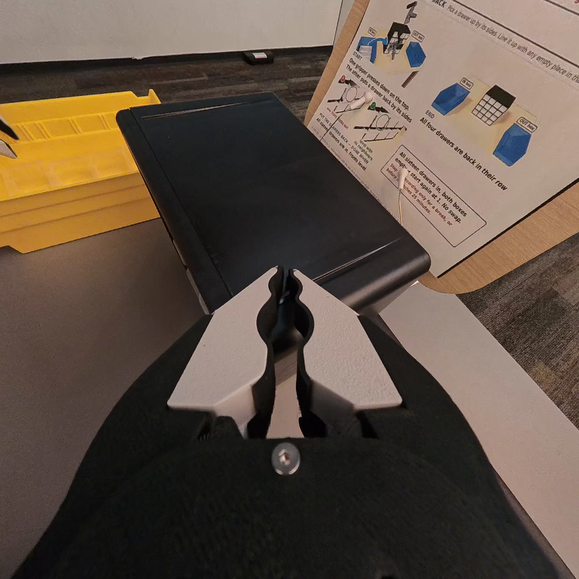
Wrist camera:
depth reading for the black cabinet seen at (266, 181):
19.8 centimeters
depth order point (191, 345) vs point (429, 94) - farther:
point (429, 94)
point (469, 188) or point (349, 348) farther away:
point (469, 188)
